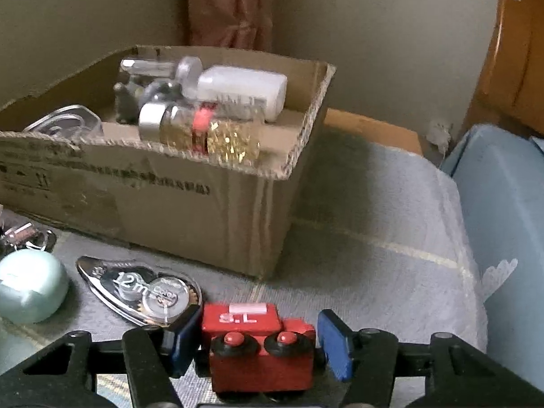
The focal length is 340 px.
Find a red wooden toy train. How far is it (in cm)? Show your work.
Position in the image: (261, 363)
Endpoints: (207, 349), (314, 347)
Size in pixels = sqrt((314 - 207)**2 + (349 - 347)**2) = 107 px
True size ~ 3.8 cm
Distance = focal length * true size / size in pixels = 340 * 3.8 / 107 = 12.1 cm
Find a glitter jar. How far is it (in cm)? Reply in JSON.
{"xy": [223, 136], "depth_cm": 22.2}
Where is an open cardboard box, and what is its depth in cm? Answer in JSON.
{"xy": [139, 198], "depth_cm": 17.6}
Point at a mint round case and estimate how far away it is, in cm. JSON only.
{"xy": [28, 288], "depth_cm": 15.6}
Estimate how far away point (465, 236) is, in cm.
27.2
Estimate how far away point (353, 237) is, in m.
0.238
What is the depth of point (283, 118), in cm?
33.9
